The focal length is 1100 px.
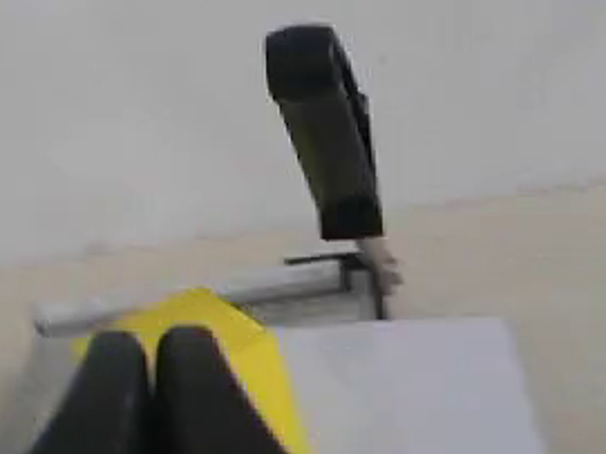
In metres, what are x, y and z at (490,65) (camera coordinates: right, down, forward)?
(0.111, -0.096, 0.672)

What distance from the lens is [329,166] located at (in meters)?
0.320

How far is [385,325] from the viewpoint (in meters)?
0.524

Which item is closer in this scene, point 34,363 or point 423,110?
point 34,363

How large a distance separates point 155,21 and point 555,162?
25.9 centimetres

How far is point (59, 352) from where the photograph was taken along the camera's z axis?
56.6 cm

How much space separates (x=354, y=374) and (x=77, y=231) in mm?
305

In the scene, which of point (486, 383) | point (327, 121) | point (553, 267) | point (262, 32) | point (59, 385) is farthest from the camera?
point (262, 32)

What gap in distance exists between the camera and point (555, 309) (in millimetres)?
586

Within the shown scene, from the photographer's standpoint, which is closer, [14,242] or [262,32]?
[262,32]

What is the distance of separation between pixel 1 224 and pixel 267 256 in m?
0.189

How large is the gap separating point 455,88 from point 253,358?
314 mm

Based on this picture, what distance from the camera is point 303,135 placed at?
294mm

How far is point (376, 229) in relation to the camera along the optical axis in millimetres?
356

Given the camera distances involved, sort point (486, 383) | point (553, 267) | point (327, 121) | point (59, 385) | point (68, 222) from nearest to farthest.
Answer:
point (327, 121), point (486, 383), point (59, 385), point (553, 267), point (68, 222)

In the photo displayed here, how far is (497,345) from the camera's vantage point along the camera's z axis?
49.4 cm

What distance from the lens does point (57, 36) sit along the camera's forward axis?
0.677 m

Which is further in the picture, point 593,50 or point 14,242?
point 14,242

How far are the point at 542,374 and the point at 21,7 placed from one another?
37.3 cm

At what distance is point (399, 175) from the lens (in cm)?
70.8

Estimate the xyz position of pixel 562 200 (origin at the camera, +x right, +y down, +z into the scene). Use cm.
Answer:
(15.4, -1.8, 69.3)

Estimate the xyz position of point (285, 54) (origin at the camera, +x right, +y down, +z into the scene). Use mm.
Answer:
(-4, -42, 267)

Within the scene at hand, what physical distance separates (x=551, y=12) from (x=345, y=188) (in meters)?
0.360
